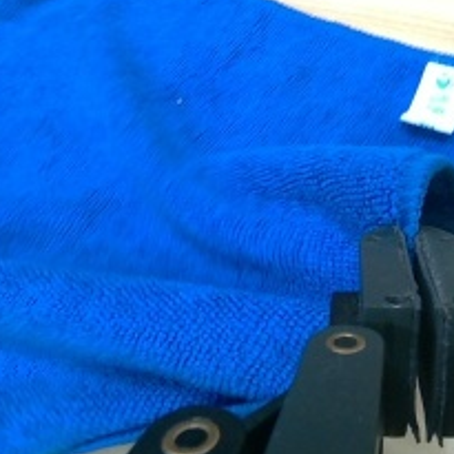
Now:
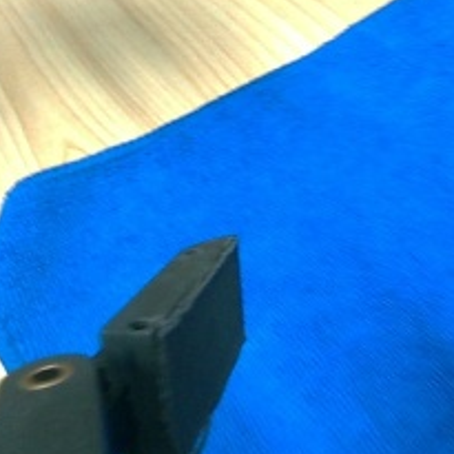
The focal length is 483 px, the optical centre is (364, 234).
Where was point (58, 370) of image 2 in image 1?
on the gripper
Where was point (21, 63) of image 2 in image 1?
out of view
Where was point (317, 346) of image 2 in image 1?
out of view
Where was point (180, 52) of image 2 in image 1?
out of view
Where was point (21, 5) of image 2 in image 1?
out of view
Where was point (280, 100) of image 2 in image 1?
out of view
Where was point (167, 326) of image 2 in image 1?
on the gripper
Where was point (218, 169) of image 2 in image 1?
out of view
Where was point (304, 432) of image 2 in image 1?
out of view
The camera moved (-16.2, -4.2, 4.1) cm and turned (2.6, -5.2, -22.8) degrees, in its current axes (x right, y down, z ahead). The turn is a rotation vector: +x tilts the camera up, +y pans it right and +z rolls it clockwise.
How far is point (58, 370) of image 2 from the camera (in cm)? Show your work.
Match in image 1: it moves with the camera, so can't triangulate
Depth ≈ 6.3 cm
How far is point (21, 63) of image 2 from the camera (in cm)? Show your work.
Match in image 1: out of view, so can't triangulate
Depth ≈ 22.2 cm
